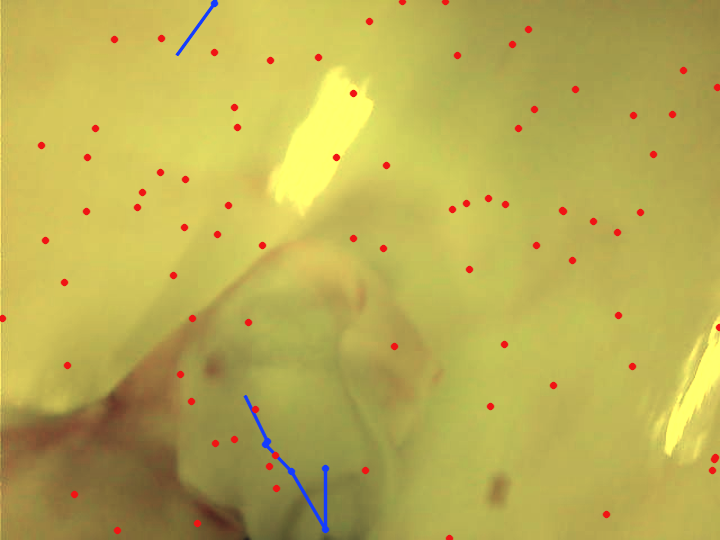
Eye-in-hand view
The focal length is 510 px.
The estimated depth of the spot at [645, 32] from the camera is 11cm.
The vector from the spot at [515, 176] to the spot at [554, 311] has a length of 3cm.
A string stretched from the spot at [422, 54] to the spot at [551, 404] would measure 8cm.
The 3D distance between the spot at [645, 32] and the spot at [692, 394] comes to 8cm.
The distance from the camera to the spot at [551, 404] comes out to 11cm.
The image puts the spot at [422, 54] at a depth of 11cm.
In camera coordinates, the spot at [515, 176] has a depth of 11cm.
